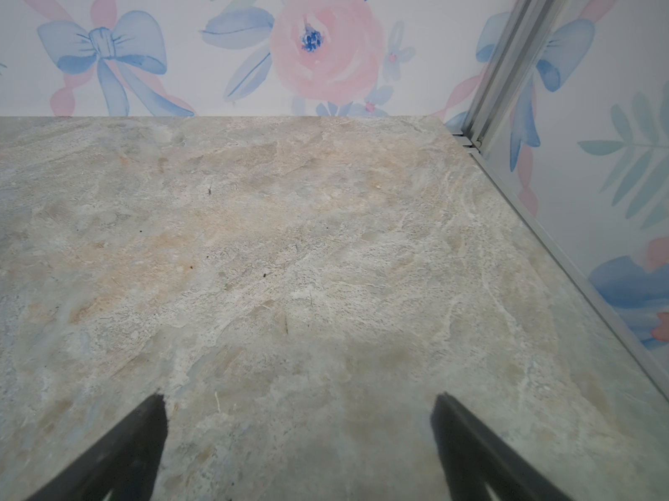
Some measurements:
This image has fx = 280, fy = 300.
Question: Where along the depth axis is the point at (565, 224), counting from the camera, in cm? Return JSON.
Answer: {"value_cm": 34.9}

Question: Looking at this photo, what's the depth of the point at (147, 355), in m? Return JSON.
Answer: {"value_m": 0.171}

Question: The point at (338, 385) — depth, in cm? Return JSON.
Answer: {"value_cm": 17.8}

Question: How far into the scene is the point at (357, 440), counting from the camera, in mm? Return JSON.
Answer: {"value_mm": 162}

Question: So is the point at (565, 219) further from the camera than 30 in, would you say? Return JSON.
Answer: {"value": false}

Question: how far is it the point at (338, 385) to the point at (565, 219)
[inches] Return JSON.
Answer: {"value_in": 12.8}

